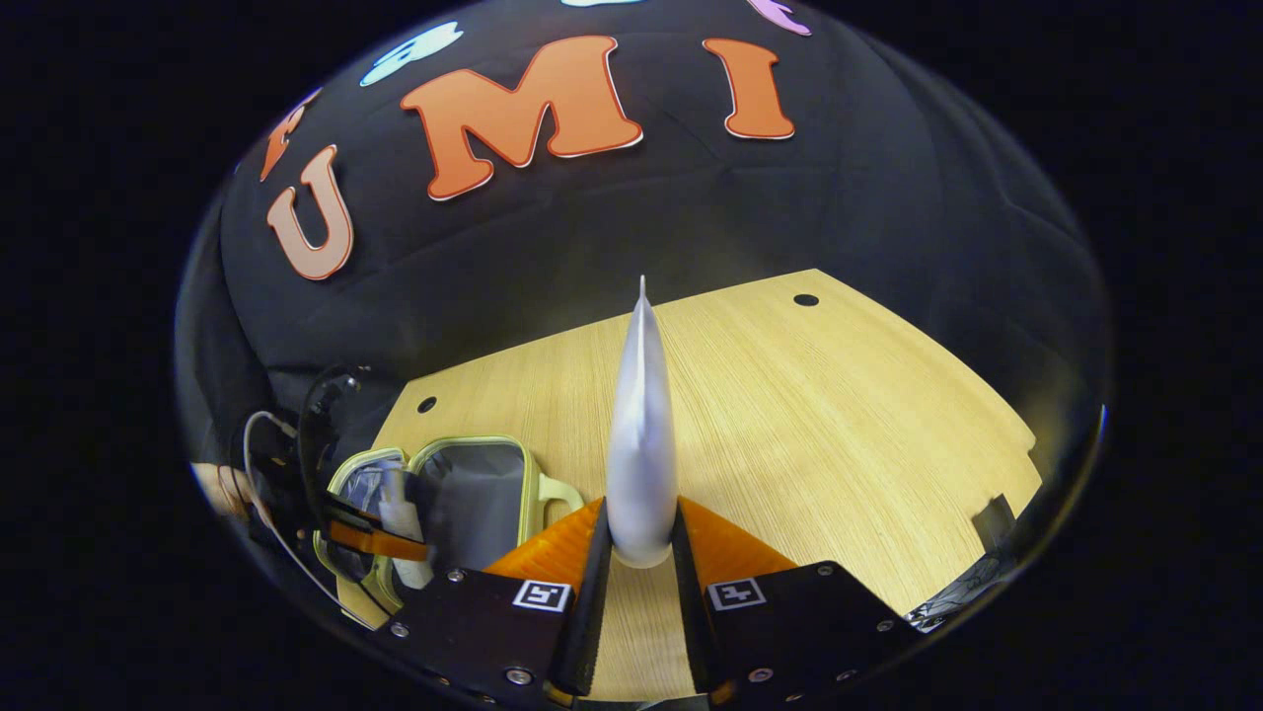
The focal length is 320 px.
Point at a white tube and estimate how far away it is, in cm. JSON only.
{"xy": [642, 490], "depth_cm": 10.4}
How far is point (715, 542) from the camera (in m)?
0.094
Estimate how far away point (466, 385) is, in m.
0.608
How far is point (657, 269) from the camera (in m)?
0.605
